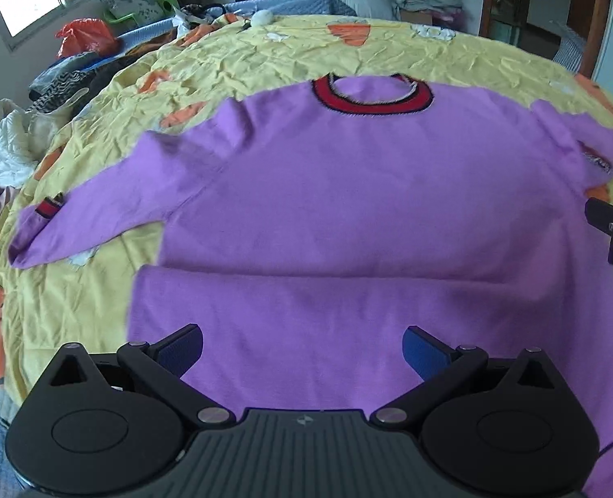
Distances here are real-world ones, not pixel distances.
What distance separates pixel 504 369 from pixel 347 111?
0.334 meters

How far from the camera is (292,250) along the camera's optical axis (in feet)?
0.826

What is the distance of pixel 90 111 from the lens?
0.453 m

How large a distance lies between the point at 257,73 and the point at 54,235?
0.396 metres

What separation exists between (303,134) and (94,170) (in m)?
0.322

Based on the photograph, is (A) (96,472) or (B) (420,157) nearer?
(A) (96,472)

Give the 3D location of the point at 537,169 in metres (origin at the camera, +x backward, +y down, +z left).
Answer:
(-0.261, -0.092, -0.262)

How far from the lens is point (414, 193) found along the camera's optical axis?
26.4 centimetres

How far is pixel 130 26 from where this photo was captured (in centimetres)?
144.2

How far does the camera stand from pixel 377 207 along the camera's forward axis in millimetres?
262

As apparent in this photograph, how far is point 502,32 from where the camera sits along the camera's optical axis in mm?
2124

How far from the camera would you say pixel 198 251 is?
0.263m

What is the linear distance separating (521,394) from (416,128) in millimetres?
315

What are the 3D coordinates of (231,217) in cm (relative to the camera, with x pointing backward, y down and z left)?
(-27.6, -2.9, 7.0)

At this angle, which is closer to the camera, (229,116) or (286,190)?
(286,190)

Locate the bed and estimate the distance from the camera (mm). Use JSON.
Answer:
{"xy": [266, 53], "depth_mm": 478}

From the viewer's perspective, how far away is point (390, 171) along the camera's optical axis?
0.912 feet

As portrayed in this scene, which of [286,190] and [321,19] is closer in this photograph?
[286,190]
